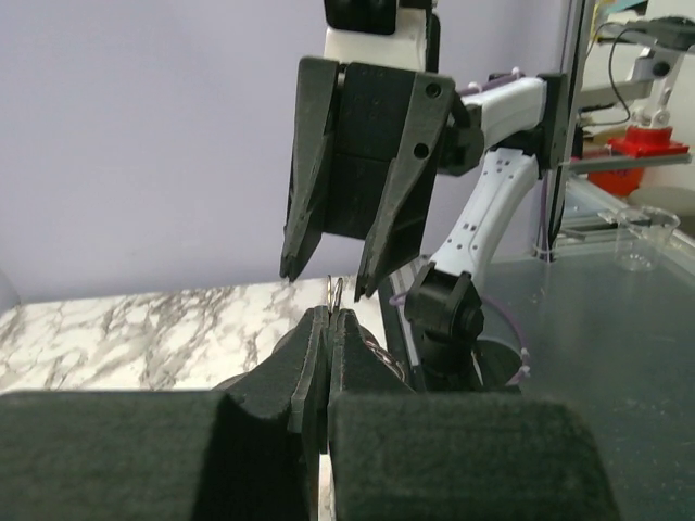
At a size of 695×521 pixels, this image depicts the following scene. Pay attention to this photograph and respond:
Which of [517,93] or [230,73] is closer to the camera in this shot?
[517,93]

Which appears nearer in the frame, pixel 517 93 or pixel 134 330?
pixel 517 93

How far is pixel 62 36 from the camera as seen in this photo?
63.6 cm

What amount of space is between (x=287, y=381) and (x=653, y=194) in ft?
9.155

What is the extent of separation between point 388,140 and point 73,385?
0.619 meters

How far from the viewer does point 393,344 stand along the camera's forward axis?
63.5 centimetres

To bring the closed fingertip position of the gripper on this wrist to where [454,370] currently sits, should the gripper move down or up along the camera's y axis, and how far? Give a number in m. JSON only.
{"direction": "down", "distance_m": 0.116}

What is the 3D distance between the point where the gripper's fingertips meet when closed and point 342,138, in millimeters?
126

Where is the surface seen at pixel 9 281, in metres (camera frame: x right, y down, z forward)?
(-0.674, 0.031, 0.830)

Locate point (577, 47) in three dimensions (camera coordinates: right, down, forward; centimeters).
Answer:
(34.4, -33.3, 64.1)

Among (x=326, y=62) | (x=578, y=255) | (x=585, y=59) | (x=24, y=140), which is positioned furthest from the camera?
(x=578, y=255)

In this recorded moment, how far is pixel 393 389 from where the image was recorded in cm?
7.8

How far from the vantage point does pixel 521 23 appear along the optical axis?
65.2 cm

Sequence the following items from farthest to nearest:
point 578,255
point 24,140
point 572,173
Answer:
point 572,173
point 578,255
point 24,140

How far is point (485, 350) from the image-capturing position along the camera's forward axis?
0.609 metres

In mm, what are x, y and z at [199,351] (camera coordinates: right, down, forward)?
(-235, 132, 658)

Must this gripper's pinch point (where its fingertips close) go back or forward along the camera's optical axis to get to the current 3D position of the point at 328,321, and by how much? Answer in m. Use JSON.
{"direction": "back", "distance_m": 0.021}

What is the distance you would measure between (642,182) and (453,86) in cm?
316.8

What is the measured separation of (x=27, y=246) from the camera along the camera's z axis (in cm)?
79.8

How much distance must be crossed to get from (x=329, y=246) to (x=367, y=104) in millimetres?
593

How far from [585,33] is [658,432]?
1.823 feet

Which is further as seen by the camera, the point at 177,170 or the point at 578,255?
the point at 578,255

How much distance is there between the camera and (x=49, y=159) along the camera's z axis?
0.722 m

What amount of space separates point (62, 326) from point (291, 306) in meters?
0.410

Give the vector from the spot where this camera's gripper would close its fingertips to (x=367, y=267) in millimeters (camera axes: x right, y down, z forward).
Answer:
(14, -18, 42)

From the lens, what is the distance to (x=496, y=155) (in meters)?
0.544

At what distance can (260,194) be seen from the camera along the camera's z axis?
0.769 metres
